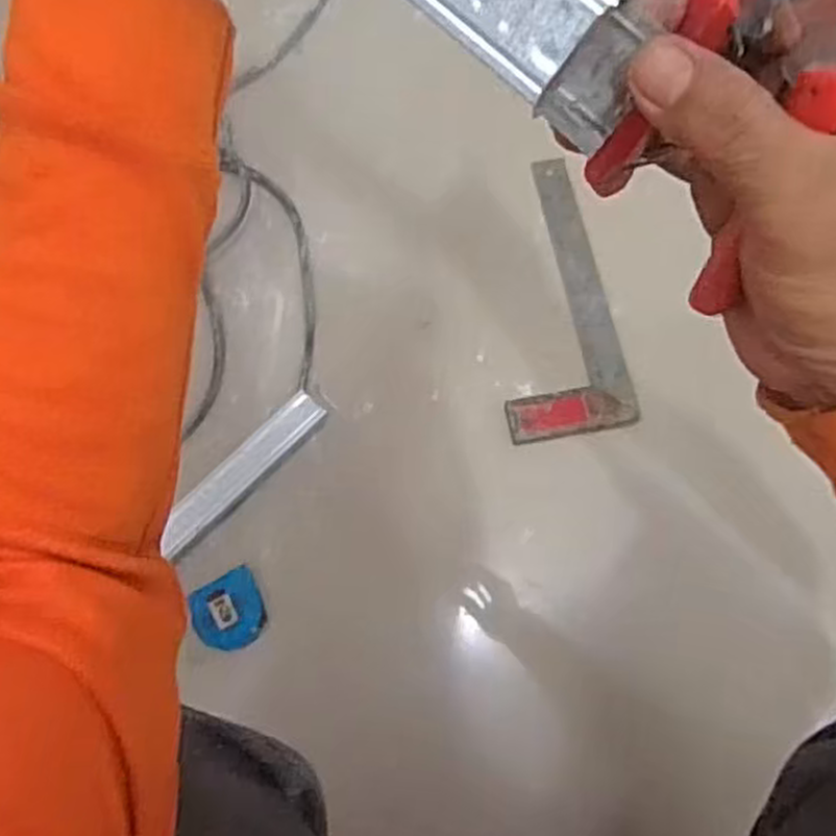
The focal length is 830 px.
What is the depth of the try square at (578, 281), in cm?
81.8
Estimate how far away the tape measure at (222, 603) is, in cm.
69.2
